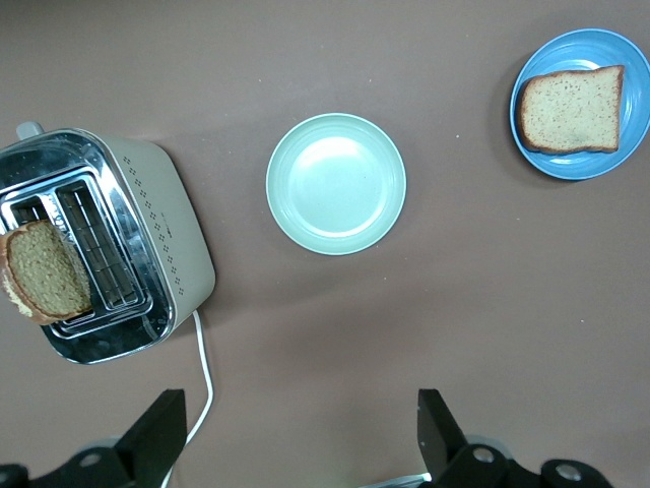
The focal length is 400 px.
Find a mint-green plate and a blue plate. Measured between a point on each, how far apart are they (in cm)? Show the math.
Mint-green plate: pixel (335, 175), depth ≈ 57.5 cm
Blue plate: pixel (585, 48), depth ≈ 54.5 cm
Gap in the image plane ≈ 38.9 cm
Depth gap = 57.5 - 54.5 = 3.0 cm
Straight-line distance = √(gap in the image plane² + depth gap²) = √(38.9² + 3.0²) = 39.0 cm
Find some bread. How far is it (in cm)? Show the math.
Location: (44, 279)
Opposite edges: (20, 226), (61, 319)
Size in pixels = √((61 - 20)² + (319 - 226)²) = 102 px
True size ≈ 10.3 cm
Depth = focal length · true size / size in pixels = 400 · 10.3 / 102 = 40.4 cm
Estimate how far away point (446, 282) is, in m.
0.610
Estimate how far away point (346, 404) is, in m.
0.648
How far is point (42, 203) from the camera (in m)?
0.419
